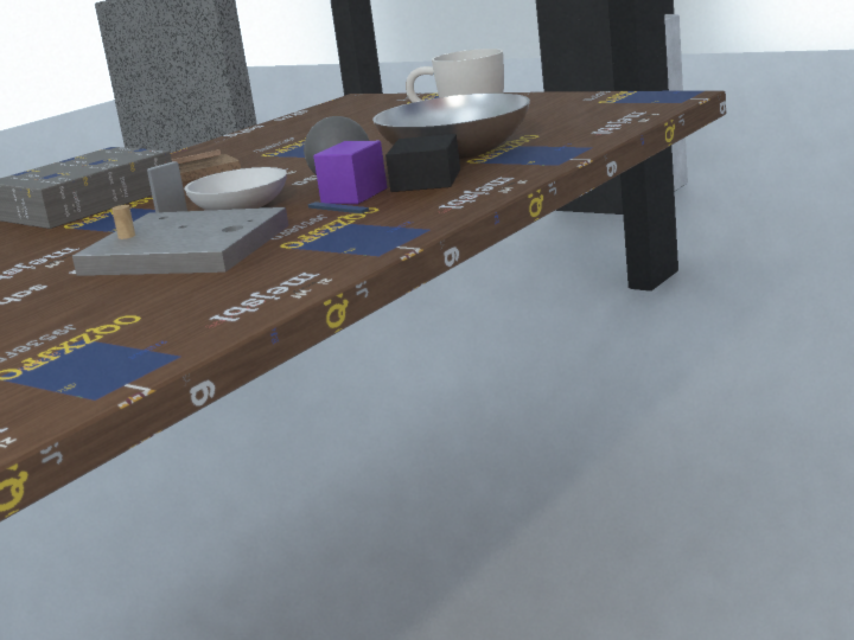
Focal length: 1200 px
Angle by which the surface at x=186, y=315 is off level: 0°
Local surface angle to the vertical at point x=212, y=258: 0°
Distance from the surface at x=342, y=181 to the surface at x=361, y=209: 4.6 cm
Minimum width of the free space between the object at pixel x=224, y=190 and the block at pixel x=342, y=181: 3.5 cm
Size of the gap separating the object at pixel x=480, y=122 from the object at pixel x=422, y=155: 0.8 cm
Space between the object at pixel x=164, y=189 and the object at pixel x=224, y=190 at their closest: 0.5 cm
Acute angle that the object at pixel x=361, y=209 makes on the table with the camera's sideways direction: 41°
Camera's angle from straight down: 70°
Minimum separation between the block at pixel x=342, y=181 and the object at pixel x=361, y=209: 0.5 cm
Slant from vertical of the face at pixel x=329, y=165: 0°
